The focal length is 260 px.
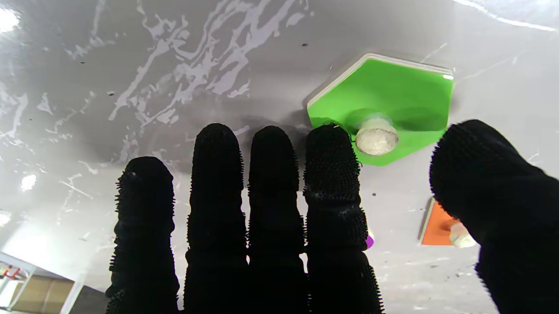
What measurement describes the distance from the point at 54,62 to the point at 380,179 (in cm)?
13.7

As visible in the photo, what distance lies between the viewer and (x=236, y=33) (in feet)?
0.26

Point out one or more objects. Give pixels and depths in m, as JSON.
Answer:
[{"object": "hexagon", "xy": [386, 110], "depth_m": 0.090}]

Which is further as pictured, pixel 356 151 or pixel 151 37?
pixel 356 151

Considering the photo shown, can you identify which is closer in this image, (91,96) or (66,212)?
(91,96)

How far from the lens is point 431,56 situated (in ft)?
0.25

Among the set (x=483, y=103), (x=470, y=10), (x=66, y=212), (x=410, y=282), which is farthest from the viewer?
(x=410, y=282)

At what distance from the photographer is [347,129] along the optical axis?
97 mm

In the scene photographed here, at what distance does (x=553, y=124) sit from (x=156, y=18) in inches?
5.29

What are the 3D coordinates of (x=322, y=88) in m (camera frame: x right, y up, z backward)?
(0.014, 0.023, -0.089)

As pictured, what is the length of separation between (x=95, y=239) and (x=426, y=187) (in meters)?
0.26

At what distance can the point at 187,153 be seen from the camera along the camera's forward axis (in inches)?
4.85

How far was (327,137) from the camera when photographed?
0.09 m

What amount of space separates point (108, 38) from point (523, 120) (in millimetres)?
140

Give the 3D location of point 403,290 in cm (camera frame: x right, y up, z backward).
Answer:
(12.3, -13.2, -25.6)

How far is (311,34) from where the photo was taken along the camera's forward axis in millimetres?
76

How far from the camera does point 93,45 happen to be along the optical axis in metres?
0.09

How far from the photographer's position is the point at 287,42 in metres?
0.08
